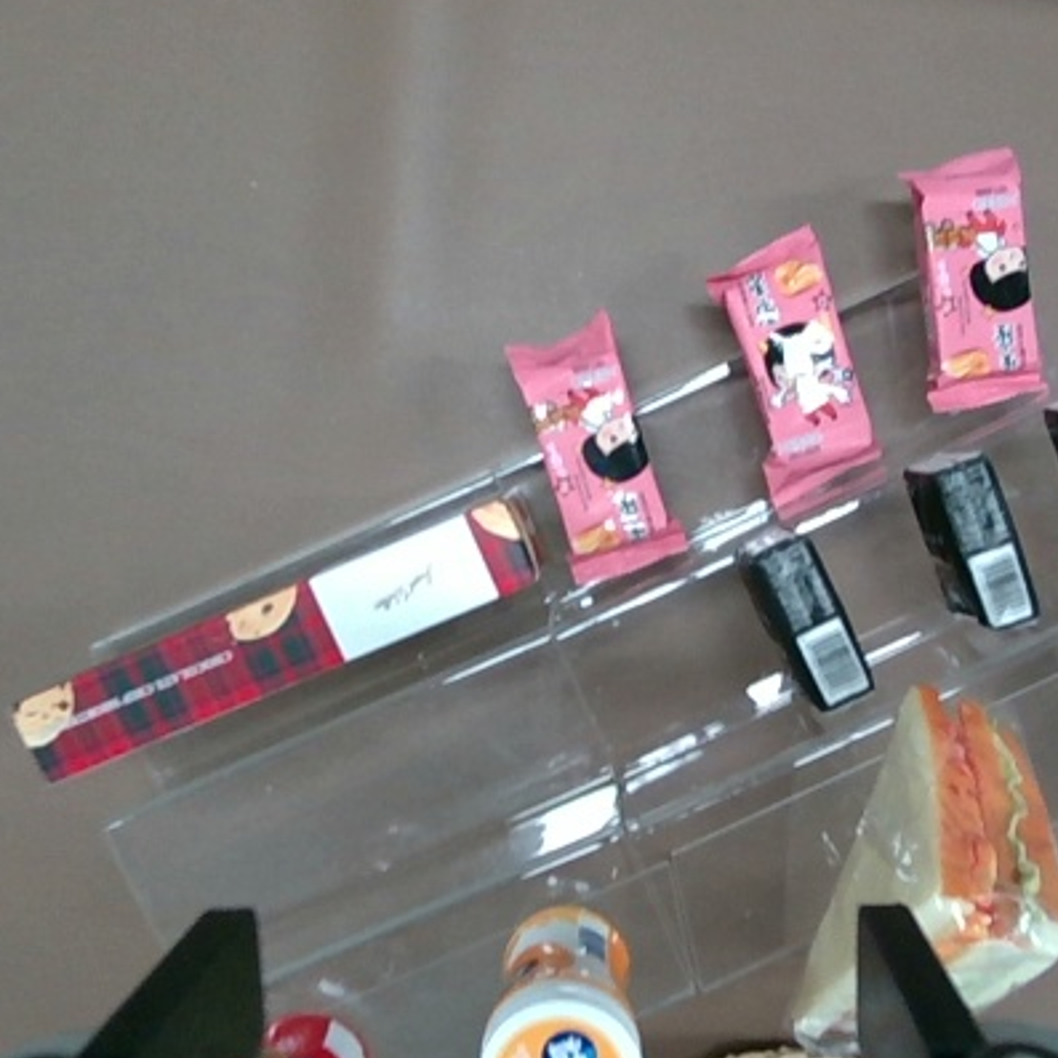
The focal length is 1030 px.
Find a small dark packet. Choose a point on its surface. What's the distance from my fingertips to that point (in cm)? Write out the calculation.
Where the fingertips would meet: pixel (568, 916), depth ≈ 15.5 cm
Small dark packet: pixel (968, 523), depth ≈ 41.8 cm
Forward = object depth - fingertip depth = 41.8 - 15.5 = 26.3 cm
Right of the fingertips ≈ 14.7 cm
Down from the fingertips ≈ -7.0 cm
Straight-line distance = √(forward² + right² + down²) = √(26.3² + 14.7² + (-7.0)²) = 30.9 cm
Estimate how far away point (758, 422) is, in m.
0.554
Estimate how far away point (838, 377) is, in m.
0.488
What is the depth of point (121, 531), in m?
0.551
